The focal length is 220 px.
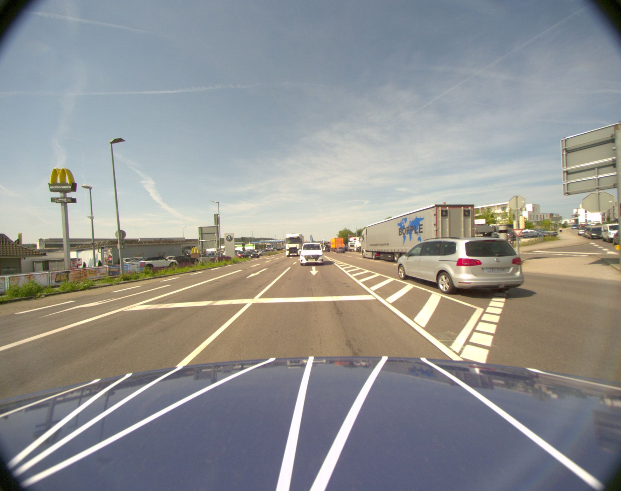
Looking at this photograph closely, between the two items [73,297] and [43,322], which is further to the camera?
[73,297]

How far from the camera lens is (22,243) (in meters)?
18.8

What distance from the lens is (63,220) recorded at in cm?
2906

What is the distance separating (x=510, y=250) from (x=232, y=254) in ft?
98.4

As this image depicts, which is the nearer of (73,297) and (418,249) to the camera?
(73,297)

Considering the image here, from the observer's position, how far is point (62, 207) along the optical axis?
29.0 m

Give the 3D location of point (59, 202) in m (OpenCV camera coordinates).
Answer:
(-33.61, -6.00, 29.08)

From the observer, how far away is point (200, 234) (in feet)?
78.1

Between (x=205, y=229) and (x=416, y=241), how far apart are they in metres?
20.9

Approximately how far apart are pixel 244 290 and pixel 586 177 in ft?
52.7

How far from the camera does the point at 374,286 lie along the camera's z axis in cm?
867

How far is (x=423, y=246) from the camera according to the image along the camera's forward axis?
1471cm

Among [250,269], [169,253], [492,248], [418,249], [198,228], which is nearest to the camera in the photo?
[492,248]

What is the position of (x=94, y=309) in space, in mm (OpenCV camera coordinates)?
(-7106, 2022, 7123)

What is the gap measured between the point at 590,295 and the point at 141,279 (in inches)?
827

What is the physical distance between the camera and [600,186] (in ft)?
31.6

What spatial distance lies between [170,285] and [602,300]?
16526 mm

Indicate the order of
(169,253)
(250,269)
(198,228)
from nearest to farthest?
(250,269), (198,228), (169,253)

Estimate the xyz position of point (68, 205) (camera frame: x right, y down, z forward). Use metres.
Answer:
(-32.84, -5.70, 29.45)

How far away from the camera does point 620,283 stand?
815cm

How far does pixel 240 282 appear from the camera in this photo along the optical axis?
11024 mm

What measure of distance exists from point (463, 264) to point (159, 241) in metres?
41.4

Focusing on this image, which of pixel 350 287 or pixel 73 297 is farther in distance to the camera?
pixel 73 297
